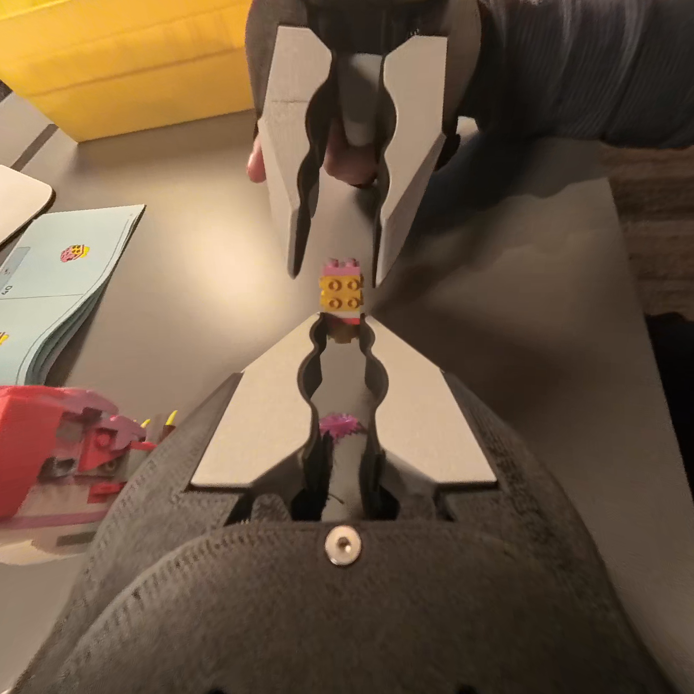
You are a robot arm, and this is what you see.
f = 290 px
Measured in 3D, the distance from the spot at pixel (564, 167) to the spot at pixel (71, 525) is 13.0 in.
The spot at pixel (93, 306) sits 8.8 in from the camera.
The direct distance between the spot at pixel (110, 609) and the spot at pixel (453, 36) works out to 7.8 in.
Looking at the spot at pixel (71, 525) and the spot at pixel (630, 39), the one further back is the spot at pixel (630, 39).
